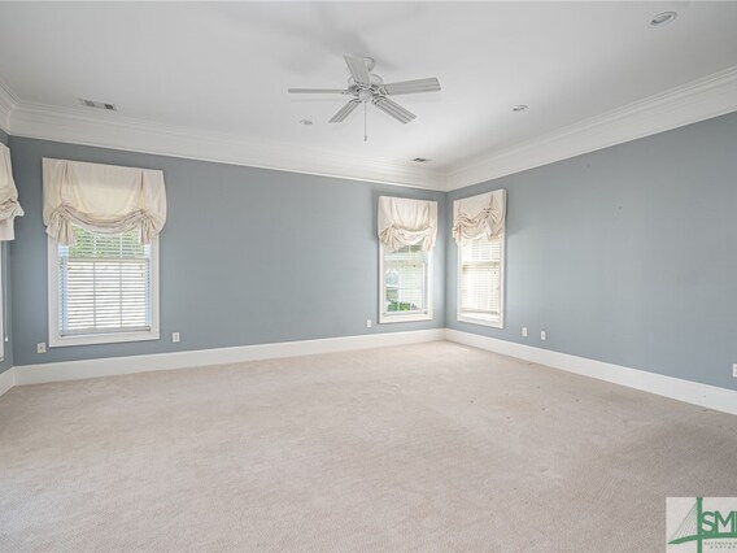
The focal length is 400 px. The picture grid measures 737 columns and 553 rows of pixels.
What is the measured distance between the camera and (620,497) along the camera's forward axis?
82.2 inches

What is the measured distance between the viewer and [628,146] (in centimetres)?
408

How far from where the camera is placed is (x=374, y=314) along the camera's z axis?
6.15 m

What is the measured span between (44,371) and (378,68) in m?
4.57

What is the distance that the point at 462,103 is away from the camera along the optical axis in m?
3.97

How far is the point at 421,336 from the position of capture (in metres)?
6.49

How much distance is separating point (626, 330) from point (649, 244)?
3.02ft

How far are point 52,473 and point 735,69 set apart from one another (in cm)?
575

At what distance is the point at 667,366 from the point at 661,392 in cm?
26

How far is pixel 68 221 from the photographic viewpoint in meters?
4.35

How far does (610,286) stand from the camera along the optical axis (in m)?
4.26

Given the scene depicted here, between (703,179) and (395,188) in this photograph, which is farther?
(395,188)

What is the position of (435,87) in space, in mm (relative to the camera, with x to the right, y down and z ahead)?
(504, -1411, 2957)

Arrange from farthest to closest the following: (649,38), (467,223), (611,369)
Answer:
(467,223), (611,369), (649,38)

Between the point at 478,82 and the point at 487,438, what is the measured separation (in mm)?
2995

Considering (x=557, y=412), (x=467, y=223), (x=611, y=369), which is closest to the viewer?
(x=557, y=412)

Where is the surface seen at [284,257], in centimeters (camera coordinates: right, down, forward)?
(-114, -26, 552)

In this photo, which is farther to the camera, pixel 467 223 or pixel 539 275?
pixel 467 223

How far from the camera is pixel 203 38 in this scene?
297 cm

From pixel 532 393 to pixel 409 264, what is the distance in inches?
125

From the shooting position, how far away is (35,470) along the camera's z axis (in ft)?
8.20

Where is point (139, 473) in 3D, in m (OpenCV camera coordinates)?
(-1.37, 1.18, 2.45)

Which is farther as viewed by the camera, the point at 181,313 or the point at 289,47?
the point at 181,313
